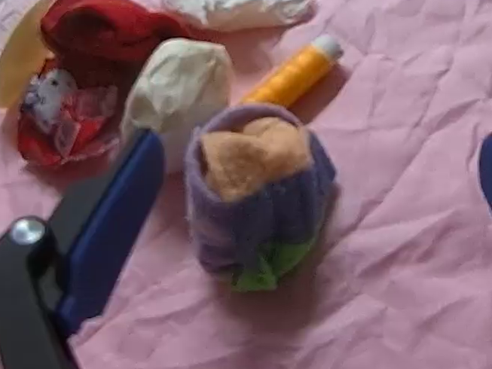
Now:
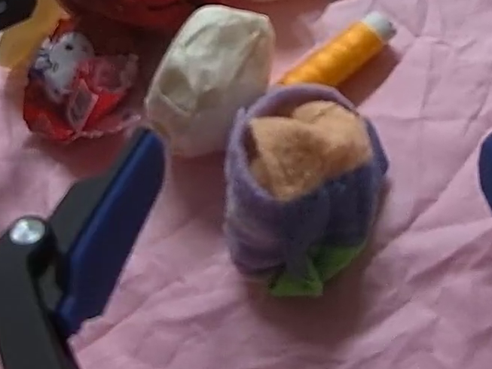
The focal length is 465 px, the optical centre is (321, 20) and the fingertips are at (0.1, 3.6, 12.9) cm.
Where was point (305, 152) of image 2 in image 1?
[246, 160]
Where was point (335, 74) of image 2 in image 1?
[288, 94]
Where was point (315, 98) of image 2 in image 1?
[263, 115]
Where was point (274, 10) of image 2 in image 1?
[235, 40]
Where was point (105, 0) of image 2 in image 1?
[84, 39]
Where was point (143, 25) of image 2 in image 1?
[118, 60]
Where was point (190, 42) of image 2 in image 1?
[154, 72]
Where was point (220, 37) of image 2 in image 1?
[180, 66]
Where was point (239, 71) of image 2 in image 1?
[198, 96]
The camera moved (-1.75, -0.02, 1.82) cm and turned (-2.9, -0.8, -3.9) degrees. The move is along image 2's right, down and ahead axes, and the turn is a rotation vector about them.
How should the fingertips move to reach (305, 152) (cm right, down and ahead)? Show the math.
Same point in image 1: (246, 160)
Lens distortion: small
Without the rotation = (246, 160) rotated by (2.9, 0.8, 3.9) degrees = (245, 129)
Parallax in x = 245 - 305 = -60 px
Pixels from centre = 245 - 321 = -76 px
Depth = (focal length * move right - pixels from centre * move ahead) / parallax = (465 * (-1.75) - (-76) * 1.82) / (-60) = (-813.75 - (-138.32)) / (-60) = -675.43 / (-60) = 11.3 cm
Right of the camera = (x - centre x) * depth / focal length = (305 - 321) * 11.3 / 465 = -0.4 cm
Down from the camera = (y - centre y) * depth / focal length = (152 - 20) * 11.3 / 465 = 3.2 cm
Offset = (right, down, depth) - fingertips = (-0.4, 3.2, 11.3) - (0.1, 3.6, 12.9) = (-0.5, -0.4, -1.6) cm
Between the fingers? yes
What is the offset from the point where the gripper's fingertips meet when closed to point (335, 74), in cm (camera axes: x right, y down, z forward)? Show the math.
Same point in image 1: (288, 94)
Lens distortion: small
Without the rotation = (288, 94) rotated by (2.9, 0.8, 3.9) degrees = (291, 68)
Parallax in x = 291 - 335 = -44 px
Pixels from centre = 291 - 321 = -30 px
Depth = (focal length * move right - pixels from centre * move ahead) / parallax = (465 * (-1.75) - (-30) * 1.82) / (-44) = (-813.75 - (-54.6)) / (-44) = -759.15 / (-44) = 17.3 cm
Right of the camera = (x - centre x) * depth / focal length = (335 - 321) * 17.3 / 465 = 0.5 cm
Down from the camera = (y - centre y) * depth / focal length = (74 - 20) * 17.3 / 465 = 2.0 cm
Offset = (right, down, depth) - fingertips = (0.5, 2.0, 17.3) - (0.1, 3.6, 12.9) = (0.4, -1.6, 4.4) cm
Between the fingers? no
